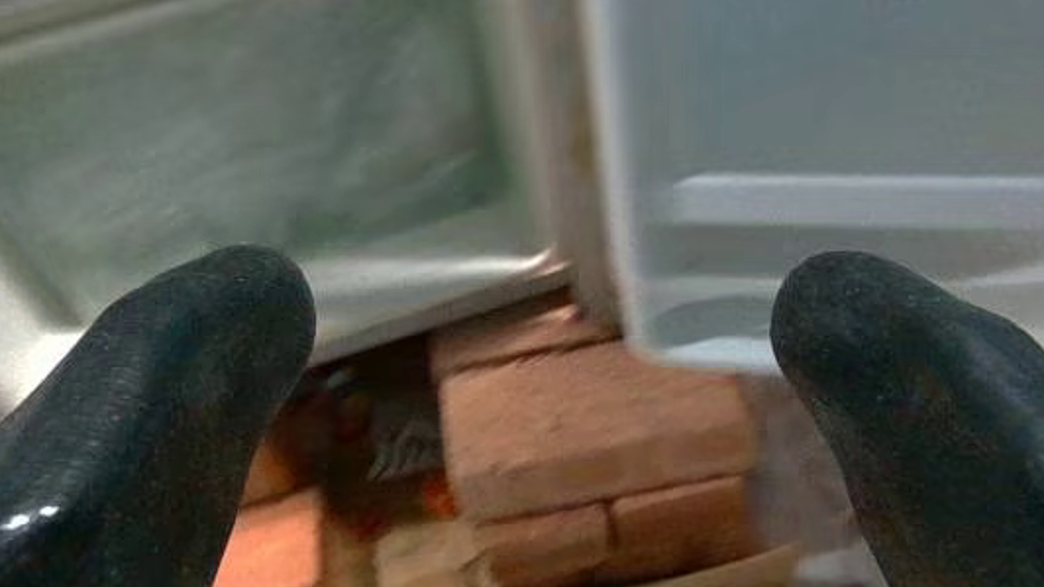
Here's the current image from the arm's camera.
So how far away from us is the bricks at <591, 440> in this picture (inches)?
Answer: 20.8 inches
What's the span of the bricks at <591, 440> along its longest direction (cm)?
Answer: 20.4 centimetres
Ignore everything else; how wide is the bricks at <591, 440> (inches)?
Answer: 4.1 inches
